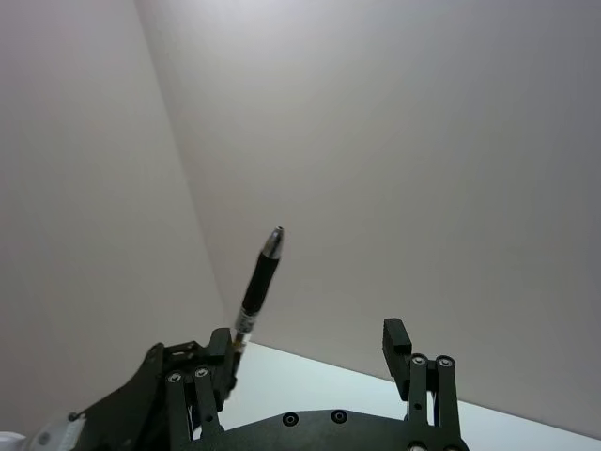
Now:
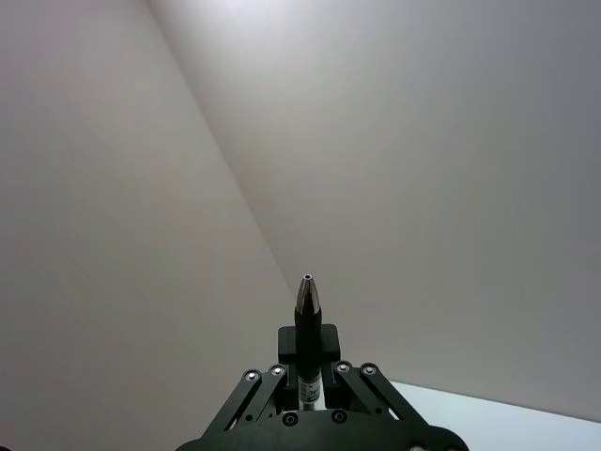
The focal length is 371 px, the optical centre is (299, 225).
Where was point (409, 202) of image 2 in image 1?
[341, 187]
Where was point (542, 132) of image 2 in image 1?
[460, 150]
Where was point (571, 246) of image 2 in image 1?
[461, 249]
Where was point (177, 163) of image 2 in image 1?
[120, 98]
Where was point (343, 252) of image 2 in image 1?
[270, 222]
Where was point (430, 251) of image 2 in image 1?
[349, 235]
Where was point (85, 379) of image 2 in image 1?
out of view
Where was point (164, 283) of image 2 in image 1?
[83, 217]
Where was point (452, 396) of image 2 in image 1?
[339, 366]
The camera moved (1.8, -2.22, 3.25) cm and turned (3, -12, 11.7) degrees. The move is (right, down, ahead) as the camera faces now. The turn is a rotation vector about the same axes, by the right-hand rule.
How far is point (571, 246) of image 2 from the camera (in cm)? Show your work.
Same point in image 1: (461, 249)
Lens distortion: small
With the camera's turn undone = (461, 249) rotated by (-3, 12, -11.7) degrees = (569, 226)
Disparity in y = 226 - 246 = -20 px
Pixels from centre = 226 - 225 = 1 px
Depth = (focal length · move down - pixels from centre · move ahead) / disparity = (371 · (-2.22) - 1 · 3.25) / (-20) = (-823.62 - 3.25) / (-20) = -826.87 / (-20) = 41.3 cm
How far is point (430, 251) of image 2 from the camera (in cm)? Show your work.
Same point in image 1: (349, 235)
Lens distortion: small
With the camera's turn undone = (349, 235) rotated by (-3, 12, -11.7) degrees = (434, 236)
Disparity in y = 236 - 251 = -15 px
Pixels from centre = 236 - 225 = 11 px
Depth = (focal length · move down - pixels from centre · move ahead) / disparity = (371 · (-2.22) - 11 · 3.25) / (-15) = (-823.62 - 35.75) / (-15) = -859.37 / (-15) = 57.3 cm
